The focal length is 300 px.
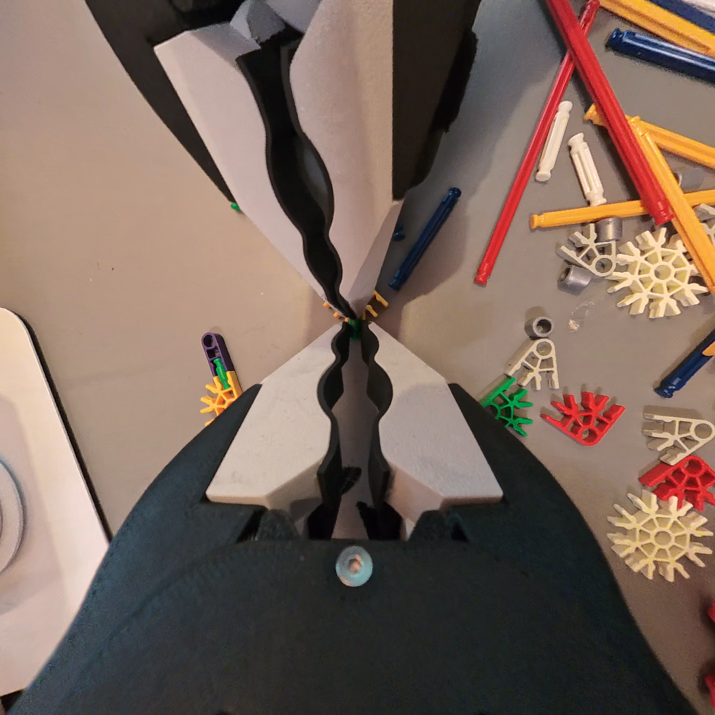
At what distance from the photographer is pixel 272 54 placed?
0.079 metres

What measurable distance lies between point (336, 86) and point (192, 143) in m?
0.052

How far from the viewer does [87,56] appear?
17.7cm

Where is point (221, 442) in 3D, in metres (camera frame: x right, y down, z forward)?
(-0.034, 0.021, 0.075)

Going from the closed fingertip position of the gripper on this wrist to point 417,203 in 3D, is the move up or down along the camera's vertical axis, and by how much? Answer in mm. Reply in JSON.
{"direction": "up", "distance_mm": 62}

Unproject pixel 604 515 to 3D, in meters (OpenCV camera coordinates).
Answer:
(0.115, 0.074, 0.140)

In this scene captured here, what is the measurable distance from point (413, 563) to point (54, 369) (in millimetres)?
238

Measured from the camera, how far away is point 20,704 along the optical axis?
4.0 centimetres

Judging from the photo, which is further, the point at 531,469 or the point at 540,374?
the point at 540,374

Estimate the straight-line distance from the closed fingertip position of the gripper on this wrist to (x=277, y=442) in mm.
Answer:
87

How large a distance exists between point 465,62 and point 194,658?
13.7 centimetres

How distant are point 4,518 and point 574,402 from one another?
32.4cm

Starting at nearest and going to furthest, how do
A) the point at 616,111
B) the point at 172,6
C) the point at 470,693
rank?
the point at 470,693 → the point at 172,6 → the point at 616,111

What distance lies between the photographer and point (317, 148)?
0.267 ft

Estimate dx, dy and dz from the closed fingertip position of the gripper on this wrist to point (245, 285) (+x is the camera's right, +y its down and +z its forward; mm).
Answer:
(-62, -24, 13)

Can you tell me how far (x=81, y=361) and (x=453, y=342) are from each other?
8.53 inches

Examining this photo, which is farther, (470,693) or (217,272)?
(217,272)

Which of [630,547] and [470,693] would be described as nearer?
[470,693]

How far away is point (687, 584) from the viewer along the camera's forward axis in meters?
0.135

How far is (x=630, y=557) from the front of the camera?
5.35 inches

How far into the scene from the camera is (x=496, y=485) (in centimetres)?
6.6

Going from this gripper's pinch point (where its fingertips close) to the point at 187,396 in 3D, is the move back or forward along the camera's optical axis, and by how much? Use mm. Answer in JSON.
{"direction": "forward", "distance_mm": 20}

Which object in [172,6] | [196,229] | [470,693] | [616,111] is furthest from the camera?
[196,229]

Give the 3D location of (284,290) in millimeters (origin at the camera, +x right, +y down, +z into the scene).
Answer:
(-39, -36, 162)

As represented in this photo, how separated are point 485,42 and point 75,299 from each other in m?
0.262

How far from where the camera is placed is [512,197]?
0.454ft

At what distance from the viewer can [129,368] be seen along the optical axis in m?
0.176
